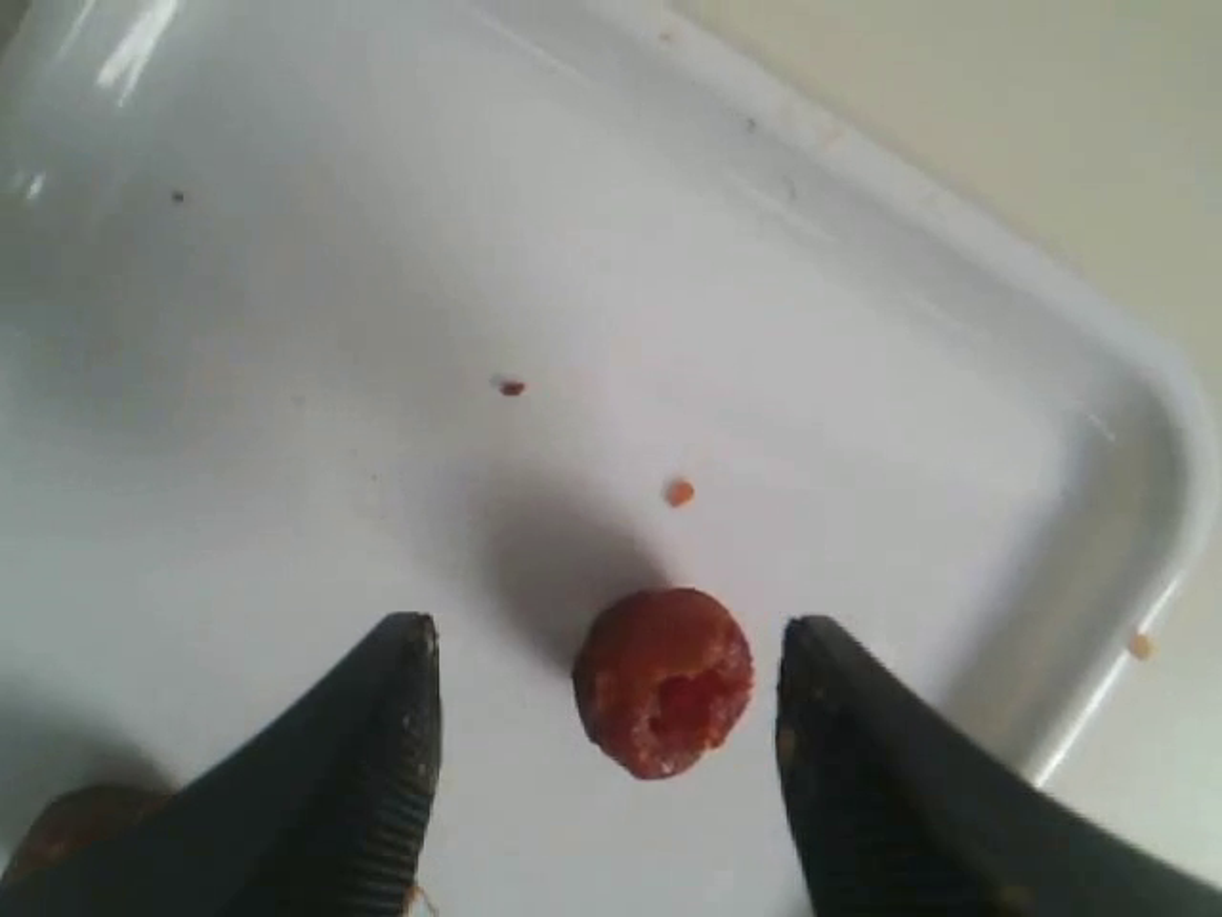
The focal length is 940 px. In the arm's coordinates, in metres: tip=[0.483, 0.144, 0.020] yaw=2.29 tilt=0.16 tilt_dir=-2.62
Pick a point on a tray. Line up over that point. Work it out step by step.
Tray: pixel (302, 220)
Spot straight below the gripper: (594, 569)
Error right in the image ≈ -0.047 m
Error up in the image ≈ 0.056 m
Image right, in the arm's axes = (cos(yaw), sin(yaw)) = (cos(2.29), sin(2.29)) = (-0.659, 0.752)
Image up, in the arm's axes = (-sin(yaw), cos(yaw)) = (-0.752, -0.659)
Move = error right × image right + error up × image up = -0.047 × (-0.659, 0.752) + 0.056 × (-0.752, -0.659) = (-0.011, -0.072) m
Target = tip + move = (0.483, 0.144) + (-0.011, -0.072) = (0.472, 0.072) m
Distance to move = √((-0.011)² + (-0.072)²) = 0.073 m
Lined up before the move (within 0.02 m)? 0.073 ≥ 0.02, so no
